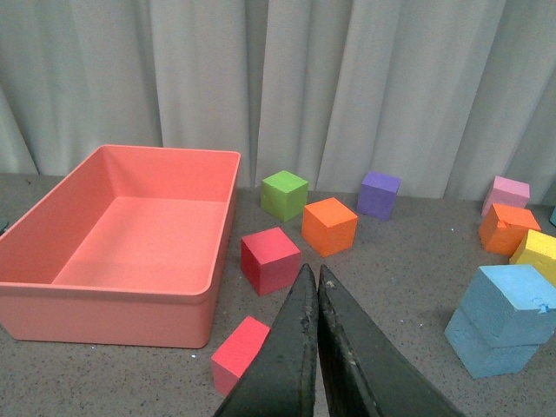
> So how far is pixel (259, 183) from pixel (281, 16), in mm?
Roughly 304 mm in a straight line.
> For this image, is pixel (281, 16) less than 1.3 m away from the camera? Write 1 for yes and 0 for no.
1
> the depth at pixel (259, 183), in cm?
About 71 cm from the camera.
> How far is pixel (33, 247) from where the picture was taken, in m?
Somewhere near 0.42 m.
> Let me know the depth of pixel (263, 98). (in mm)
That's 600 mm.
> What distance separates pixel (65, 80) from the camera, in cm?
Roughly 62 cm from the viewpoint.
